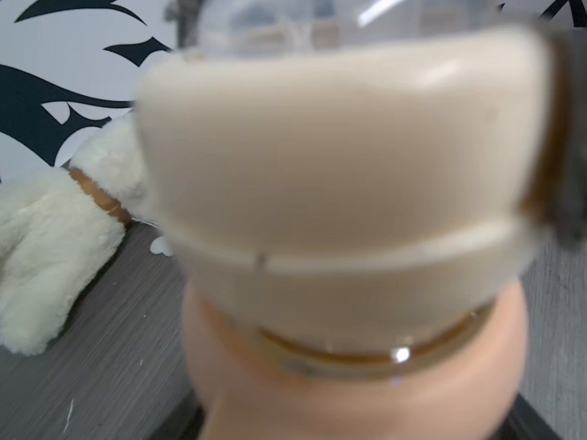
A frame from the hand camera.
camera depth of point x=194, y=423 ... 3.5 inches
viewer distance to point x=93, y=309 ... 14.2 inches
estimated depth of point x=83, y=221 ... 13.5 inches
camera-to-point x=564, y=365 distance ... 8.0 inches
point x=17, y=147 vs point x=21, y=310 farther ... Point x=17, y=147
viewer distance to point x=31, y=18 ... 20.4 inches
point x=194, y=423–point x=564, y=365 distance ... 10.0 inches
